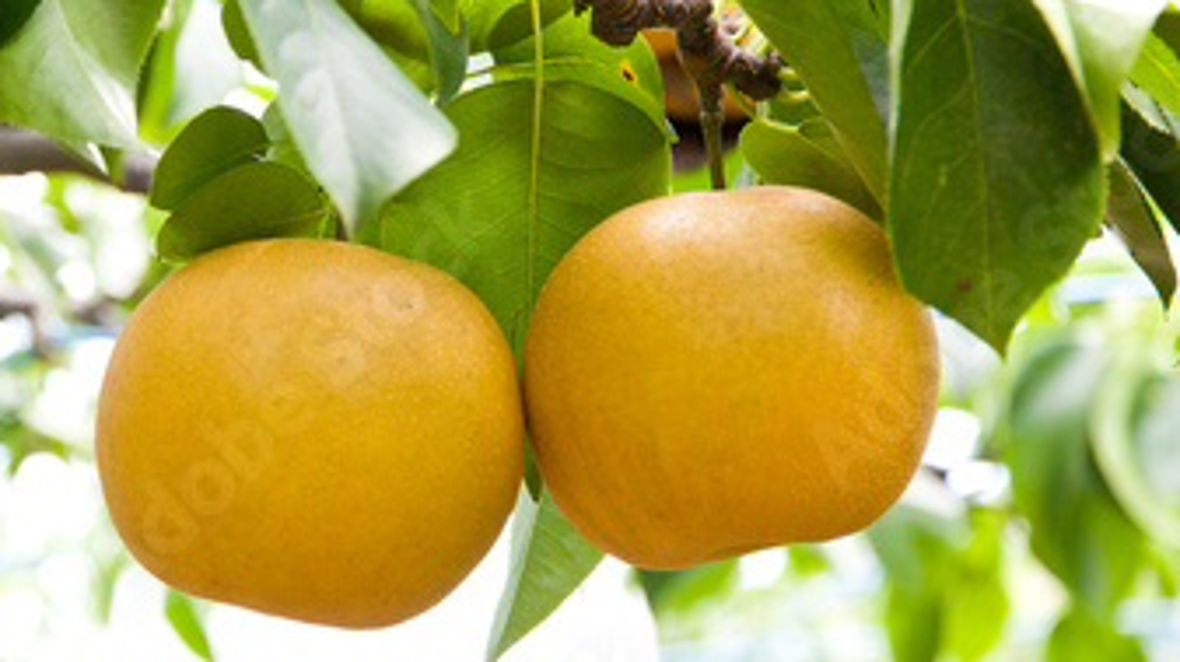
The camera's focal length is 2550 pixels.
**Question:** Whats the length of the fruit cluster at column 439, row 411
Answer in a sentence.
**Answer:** The estimate for the length of the fruit cluster at column 439, row 411 is 173 millimeters.

